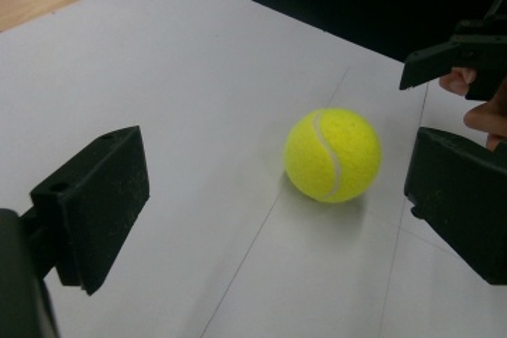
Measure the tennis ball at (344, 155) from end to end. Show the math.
Actual size: about 6.2 cm
Opposite edges: (285, 155), (380, 155)
Size in the image = 380 - 285 = 95 px
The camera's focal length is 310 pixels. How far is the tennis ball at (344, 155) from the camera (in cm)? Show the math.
Distance = focal length * actual size / size in the image = 310 * 6.2 / 95 = 20.2 cm
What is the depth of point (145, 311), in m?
0.165
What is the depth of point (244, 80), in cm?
31.1
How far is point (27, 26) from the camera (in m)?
0.297
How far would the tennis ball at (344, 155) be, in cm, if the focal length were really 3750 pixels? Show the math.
Distance = focal length * actual size / size in the image = 3750 * 6.2 / 95 = 244.7 cm
